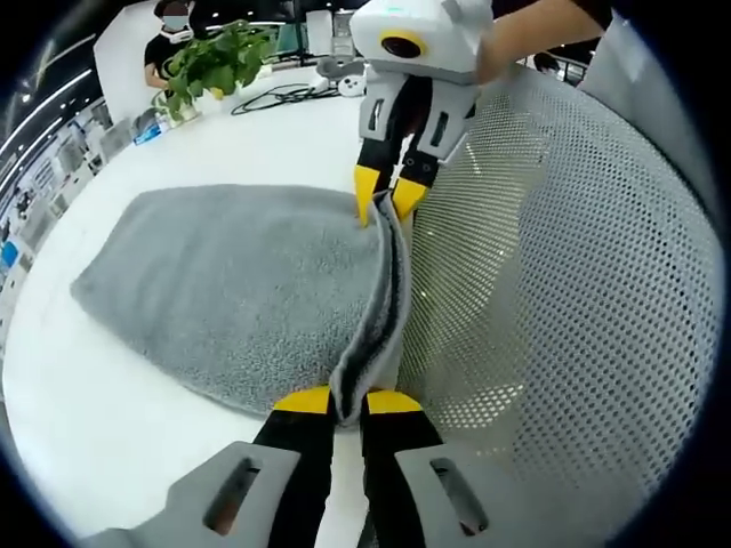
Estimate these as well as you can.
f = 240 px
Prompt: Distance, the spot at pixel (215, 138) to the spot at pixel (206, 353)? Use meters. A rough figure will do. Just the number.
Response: 0.45

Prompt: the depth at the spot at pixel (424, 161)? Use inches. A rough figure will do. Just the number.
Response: 6

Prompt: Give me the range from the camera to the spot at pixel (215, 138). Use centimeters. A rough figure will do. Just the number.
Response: 36

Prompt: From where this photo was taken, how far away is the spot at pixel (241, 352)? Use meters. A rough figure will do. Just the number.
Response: 0.13

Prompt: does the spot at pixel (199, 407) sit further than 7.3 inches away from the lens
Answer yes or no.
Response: No.

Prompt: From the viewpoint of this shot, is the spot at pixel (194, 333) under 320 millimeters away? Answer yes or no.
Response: Yes.

